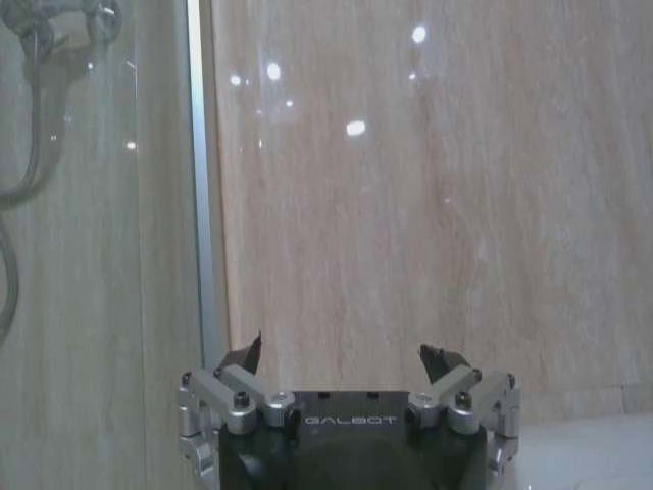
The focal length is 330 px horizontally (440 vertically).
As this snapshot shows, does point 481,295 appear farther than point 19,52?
No

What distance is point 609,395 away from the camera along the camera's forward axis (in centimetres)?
43.9

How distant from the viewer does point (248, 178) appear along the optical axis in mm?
558

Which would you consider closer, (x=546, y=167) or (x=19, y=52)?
(x=546, y=167)

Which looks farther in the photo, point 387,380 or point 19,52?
point 19,52

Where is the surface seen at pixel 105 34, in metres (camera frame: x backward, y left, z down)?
(-0.581, 0.399, -0.290)

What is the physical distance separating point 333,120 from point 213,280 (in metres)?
0.272

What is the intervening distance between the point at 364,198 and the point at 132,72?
0.443 metres

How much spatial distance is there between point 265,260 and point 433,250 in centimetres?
26.5

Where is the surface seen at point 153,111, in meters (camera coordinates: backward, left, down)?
(-0.564, 0.305, -0.181)

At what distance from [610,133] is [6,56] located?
1.018m

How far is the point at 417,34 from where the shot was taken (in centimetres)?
55.1

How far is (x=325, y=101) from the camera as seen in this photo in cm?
56.4

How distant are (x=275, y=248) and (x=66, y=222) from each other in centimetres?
36.9

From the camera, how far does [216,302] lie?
477 millimetres

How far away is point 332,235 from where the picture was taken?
1.743 feet

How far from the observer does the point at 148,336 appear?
51.1 cm

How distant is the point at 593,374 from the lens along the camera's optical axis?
445mm

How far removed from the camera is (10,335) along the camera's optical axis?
0.559 meters

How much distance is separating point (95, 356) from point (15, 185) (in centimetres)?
28.3

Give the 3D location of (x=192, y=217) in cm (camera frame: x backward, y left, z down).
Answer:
(-50.8, 21.4, -4.0)
